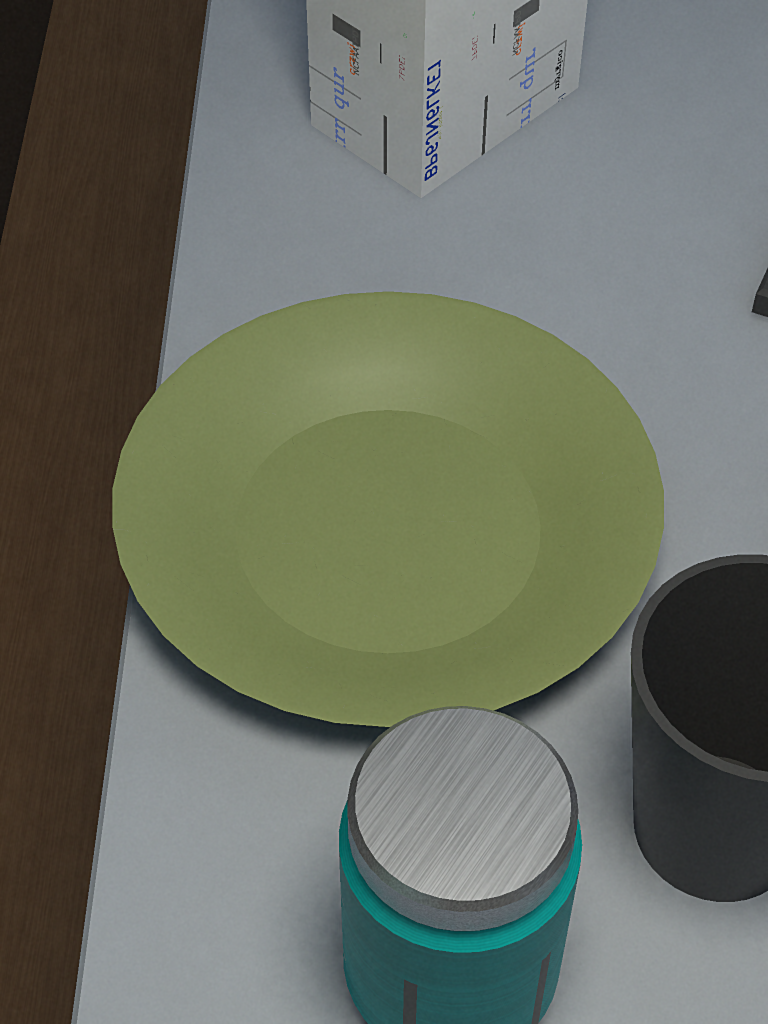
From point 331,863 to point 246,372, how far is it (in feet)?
0.627

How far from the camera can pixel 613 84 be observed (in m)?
0.781

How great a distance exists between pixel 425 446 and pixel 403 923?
0.236 meters

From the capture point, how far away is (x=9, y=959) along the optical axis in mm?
1393

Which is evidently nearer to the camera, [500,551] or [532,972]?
[532,972]

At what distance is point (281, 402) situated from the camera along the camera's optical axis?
65.7 cm

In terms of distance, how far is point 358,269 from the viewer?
2.335 feet

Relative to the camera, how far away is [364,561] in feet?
2.033

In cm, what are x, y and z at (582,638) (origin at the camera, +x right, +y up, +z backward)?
(6.4, -4.1, -57.9)

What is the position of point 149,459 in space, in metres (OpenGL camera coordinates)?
(-0.081, 0.018, -0.626)

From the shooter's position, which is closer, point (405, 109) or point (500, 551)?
point (500, 551)

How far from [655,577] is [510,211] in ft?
0.615

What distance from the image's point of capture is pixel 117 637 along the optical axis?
1576mm

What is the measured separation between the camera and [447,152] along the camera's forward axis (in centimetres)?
73.0

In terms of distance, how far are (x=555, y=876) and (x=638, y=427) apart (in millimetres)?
223

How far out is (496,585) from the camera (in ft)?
2.012

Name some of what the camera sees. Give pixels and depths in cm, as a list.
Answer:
- plate [387,507]: 63.4 cm

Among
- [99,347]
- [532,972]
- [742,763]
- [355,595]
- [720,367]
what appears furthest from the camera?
[99,347]
